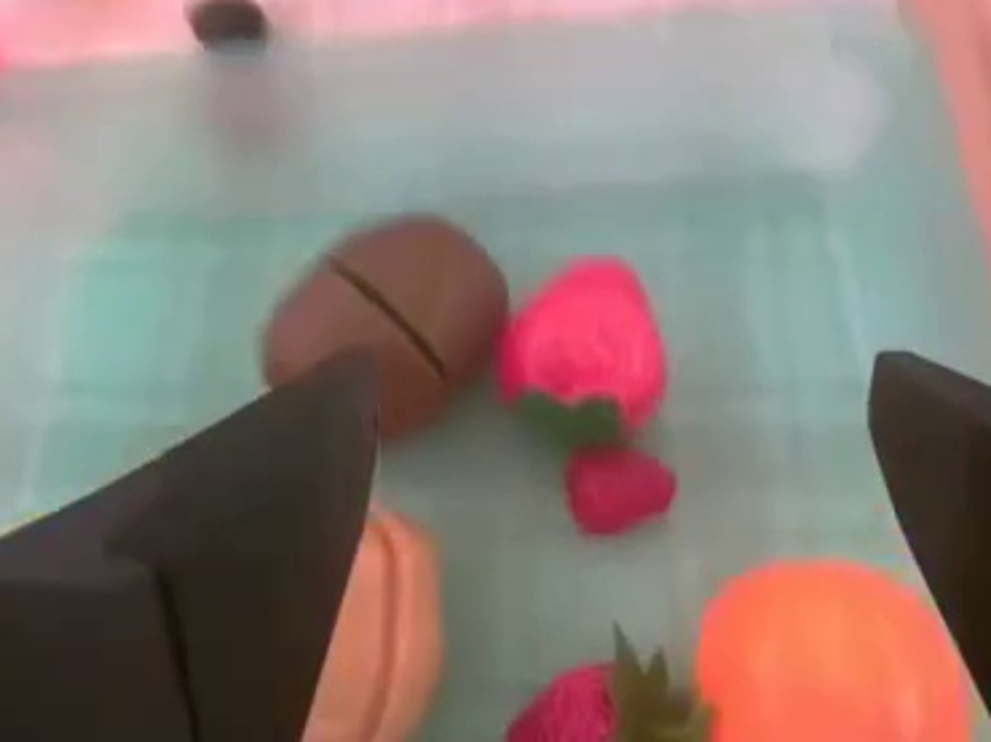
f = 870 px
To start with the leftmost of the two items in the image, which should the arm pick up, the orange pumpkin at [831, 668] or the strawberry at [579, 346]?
The strawberry.
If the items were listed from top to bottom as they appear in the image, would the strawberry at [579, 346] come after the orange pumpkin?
No.
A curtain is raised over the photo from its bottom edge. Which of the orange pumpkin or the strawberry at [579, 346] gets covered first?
The orange pumpkin.
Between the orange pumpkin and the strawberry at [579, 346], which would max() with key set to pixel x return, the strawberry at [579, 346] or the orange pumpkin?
The orange pumpkin.
